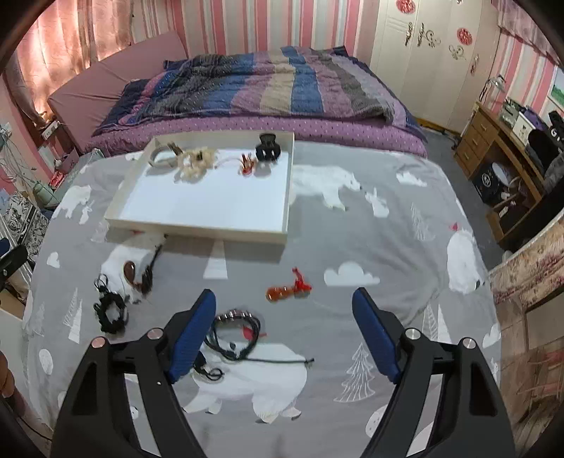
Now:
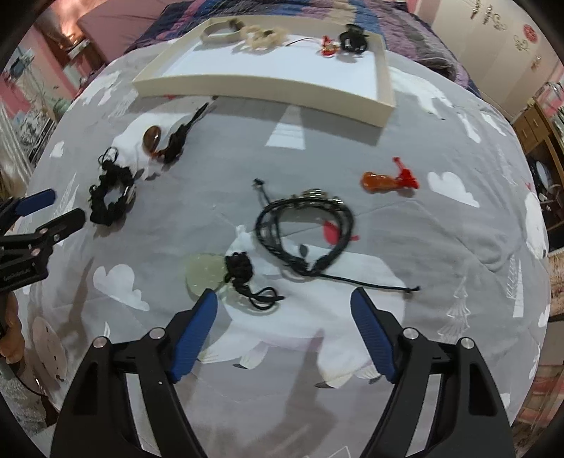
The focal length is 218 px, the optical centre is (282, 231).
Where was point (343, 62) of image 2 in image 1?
[259, 178]
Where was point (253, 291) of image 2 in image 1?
[207, 371]
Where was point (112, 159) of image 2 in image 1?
[104, 284]
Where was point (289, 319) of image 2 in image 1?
[231, 384]
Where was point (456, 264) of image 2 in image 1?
[352, 335]
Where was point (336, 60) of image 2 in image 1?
[254, 177]
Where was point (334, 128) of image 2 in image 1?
[247, 254]
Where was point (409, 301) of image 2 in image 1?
[310, 368]
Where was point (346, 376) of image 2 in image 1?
[274, 416]
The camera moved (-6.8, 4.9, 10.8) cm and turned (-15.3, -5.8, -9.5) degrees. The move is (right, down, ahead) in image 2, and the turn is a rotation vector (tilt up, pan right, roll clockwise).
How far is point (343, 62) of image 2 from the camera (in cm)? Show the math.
Same point in image 1: (259, 178)
Lens distortion: too large to triangulate
Estimated depth ~ 23.3 cm
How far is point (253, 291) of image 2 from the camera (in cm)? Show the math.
Same point in image 1: (207, 371)
Lens distortion: too large to triangulate
Estimated depth ~ 15.1 cm
